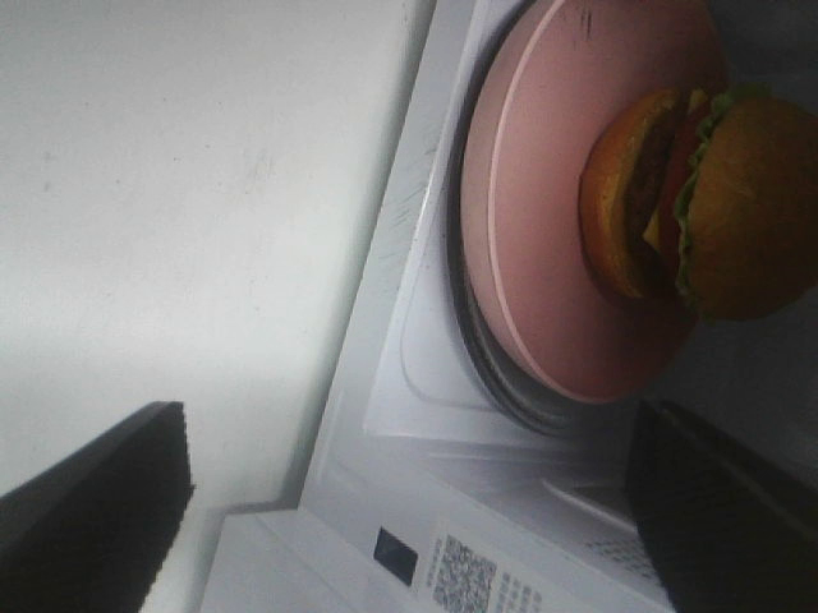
[request] How far must I translate sideways so my jaws align with the pink plate seen at column 575, row 60? No need to be exact.
[reply] 8 cm right
[request] Lining up with the burger seen at column 699, row 181 — what's the left/right and up/down move for the gripper? No need to be exact.
[reply] 13 cm right, 1 cm up
[request] Along the gripper's pointing direction, how far is the fingertip plane from the burger seen at column 699, row 181? No need to be exact.
[reply] 17 cm
[request] Along the hand's up/down axis, how far is the pink plate seen at column 575, row 60 from the gripper's pointing line? No need to be exact.
[reply] 6 cm up
[request] Give the along-axis distance from the fingertip plane to the pink plate seen at column 575, row 60. No need to be exact.
[reply] 22 cm
